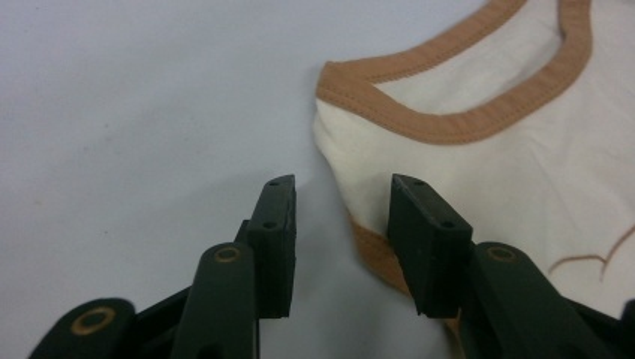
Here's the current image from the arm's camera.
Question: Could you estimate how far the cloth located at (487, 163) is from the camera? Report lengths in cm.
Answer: 12.5 centimeters, roughly.

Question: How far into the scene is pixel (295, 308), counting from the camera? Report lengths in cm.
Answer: The camera is 10.9 centimeters from pixel (295, 308).

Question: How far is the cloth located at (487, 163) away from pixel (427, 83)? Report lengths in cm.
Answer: Straight line: 4.0 centimeters.

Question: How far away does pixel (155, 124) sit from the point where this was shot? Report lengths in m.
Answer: Looks like 0.119 meters.

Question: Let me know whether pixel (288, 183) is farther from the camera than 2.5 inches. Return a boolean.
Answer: true

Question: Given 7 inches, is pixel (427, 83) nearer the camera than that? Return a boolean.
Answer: true

